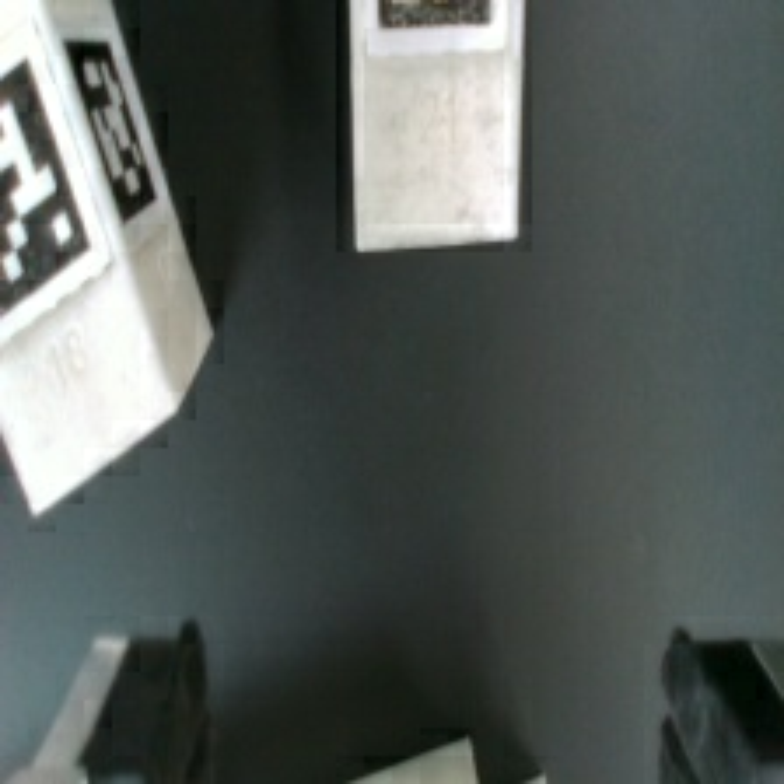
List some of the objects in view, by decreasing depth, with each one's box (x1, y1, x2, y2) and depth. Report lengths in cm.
white box: [350, 0, 525, 252]; 9.9 cm
white box: [0, 0, 210, 514]; 9.9 cm

